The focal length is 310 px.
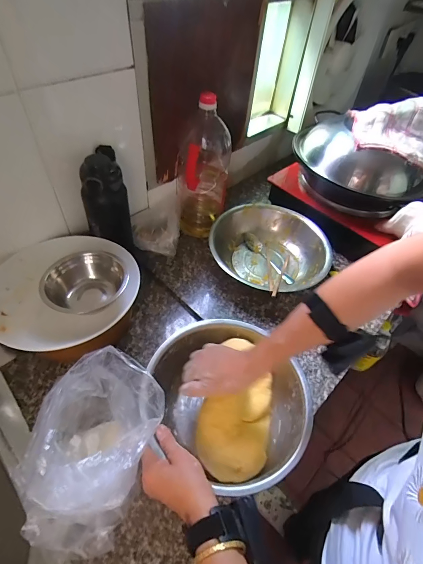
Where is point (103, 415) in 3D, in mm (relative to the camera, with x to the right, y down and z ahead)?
(-176, 218, 511)

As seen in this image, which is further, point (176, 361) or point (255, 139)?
point (255, 139)

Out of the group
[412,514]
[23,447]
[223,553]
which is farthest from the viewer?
[23,447]

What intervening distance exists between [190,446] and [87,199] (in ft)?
1.52

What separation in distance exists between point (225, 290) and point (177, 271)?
0.405 ft

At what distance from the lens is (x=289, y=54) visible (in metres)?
0.89

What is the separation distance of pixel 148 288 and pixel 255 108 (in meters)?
0.71

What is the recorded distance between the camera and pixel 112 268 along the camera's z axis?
1.822 ft

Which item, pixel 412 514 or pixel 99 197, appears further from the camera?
pixel 99 197

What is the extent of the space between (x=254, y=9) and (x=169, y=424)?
0.84 metres

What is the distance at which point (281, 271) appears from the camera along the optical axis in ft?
2.47

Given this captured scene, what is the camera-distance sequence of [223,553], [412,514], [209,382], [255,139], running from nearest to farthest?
[412,514], [223,553], [209,382], [255,139]

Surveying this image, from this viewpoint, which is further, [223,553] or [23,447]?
[23,447]

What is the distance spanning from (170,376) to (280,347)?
24.2 centimetres

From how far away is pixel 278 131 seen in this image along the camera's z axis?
97.9 cm

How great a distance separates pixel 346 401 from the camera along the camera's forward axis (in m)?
1.35

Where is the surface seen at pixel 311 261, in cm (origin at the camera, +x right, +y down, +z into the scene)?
(24.0, -4.9, 75.2)

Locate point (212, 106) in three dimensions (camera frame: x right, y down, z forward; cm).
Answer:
(0.2, -34.3, 60.6)

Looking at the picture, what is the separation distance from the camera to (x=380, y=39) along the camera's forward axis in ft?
3.57

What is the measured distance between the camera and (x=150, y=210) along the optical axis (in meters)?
0.75

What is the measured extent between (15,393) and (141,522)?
0.991ft

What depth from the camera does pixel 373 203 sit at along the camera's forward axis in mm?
703

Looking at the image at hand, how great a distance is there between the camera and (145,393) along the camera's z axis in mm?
427
